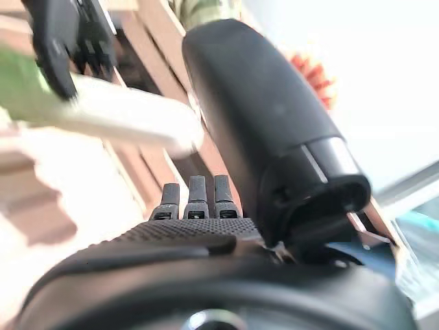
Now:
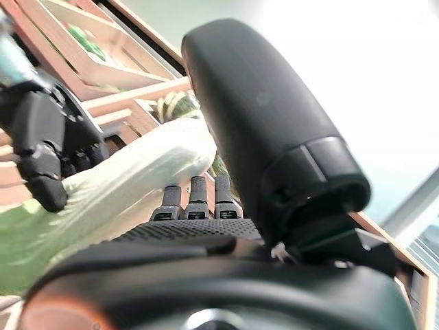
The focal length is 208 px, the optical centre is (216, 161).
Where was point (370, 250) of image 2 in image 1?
on the gripper
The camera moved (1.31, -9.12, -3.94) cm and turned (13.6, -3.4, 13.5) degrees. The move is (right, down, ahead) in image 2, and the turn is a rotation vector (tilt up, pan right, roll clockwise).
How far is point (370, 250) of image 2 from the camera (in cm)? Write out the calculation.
Match in image 1: it moves with the camera, so can't triangulate
Depth ≈ 5.5 cm
